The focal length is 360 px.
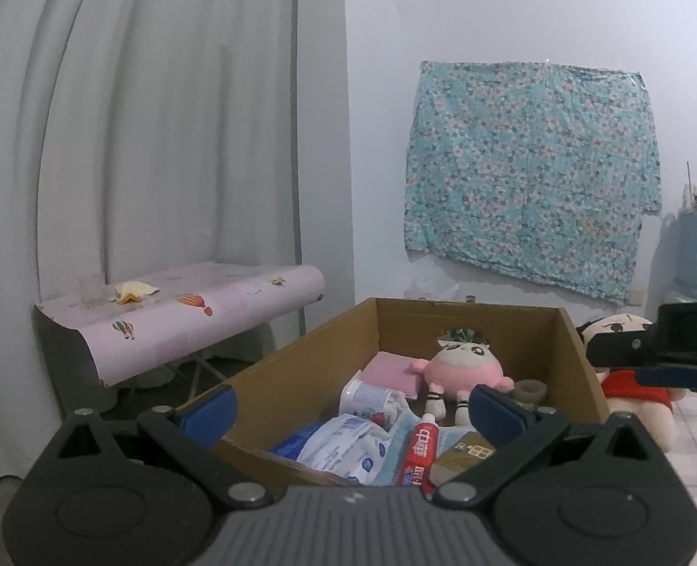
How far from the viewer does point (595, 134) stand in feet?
4.363

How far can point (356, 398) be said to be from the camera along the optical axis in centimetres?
37.8

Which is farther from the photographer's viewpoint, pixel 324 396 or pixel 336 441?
pixel 324 396

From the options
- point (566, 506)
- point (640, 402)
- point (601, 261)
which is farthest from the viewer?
point (601, 261)

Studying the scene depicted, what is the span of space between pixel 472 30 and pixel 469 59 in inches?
8.02

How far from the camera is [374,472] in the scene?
0.939 ft

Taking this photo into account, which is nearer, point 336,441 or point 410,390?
point 336,441

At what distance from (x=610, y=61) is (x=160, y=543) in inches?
86.89

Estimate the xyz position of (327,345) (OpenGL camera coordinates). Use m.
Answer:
(-0.027, -0.077, -0.434)

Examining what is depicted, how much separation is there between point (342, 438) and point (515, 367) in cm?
27.4

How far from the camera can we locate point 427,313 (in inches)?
19.66

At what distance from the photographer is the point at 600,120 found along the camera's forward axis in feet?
4.250

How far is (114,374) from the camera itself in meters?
0.558

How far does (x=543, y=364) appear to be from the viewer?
0.412 metres

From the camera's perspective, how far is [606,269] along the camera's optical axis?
1.439m

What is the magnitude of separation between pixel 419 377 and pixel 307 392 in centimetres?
15.1

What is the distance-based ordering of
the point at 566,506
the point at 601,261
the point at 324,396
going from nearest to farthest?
the point at 566,506 < the point at 324,396 < the point at 601,261

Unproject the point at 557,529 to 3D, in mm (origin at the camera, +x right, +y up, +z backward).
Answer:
(35, -40, -40)

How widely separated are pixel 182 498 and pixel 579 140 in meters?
1.940

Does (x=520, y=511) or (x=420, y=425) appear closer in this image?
(x=520, y=511)

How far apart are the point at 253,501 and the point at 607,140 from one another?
1946 millimetres

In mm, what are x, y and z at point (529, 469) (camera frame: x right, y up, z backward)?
(41, -42, -64)

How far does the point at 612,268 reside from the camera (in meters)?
1.416
